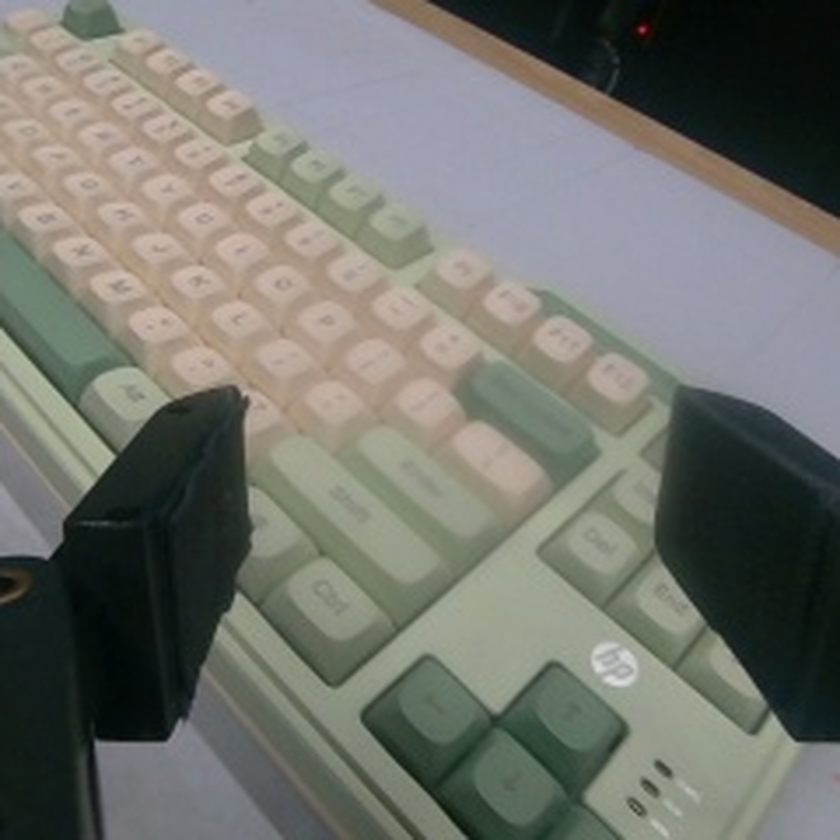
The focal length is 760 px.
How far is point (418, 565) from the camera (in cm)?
16.0
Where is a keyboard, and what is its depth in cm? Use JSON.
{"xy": [134, 250], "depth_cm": 21.5}
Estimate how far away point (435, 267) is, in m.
0.226
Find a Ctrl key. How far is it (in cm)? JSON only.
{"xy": [327, 617], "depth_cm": 15.0}
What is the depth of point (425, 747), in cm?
13.7
